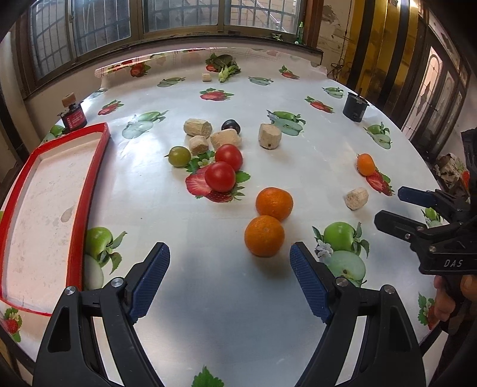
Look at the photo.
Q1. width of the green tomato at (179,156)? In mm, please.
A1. The green tomato at (179,156): about 27 millimeters.

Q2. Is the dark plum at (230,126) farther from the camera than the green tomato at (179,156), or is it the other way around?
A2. The dark plum is deeper.

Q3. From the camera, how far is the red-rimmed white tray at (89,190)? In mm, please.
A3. Depth: 174 millimeters.

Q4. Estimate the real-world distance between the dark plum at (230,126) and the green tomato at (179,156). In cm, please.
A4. Just about 9.2 centimeters.

